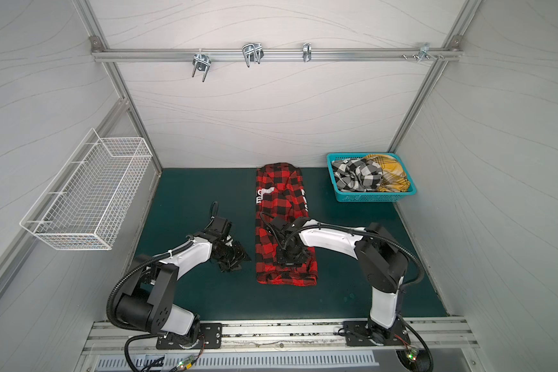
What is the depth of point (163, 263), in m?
0.482
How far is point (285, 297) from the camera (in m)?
0.836
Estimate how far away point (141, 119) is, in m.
1.046
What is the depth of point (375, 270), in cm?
48.6
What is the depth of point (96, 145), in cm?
75.7
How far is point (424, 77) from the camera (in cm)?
92.5
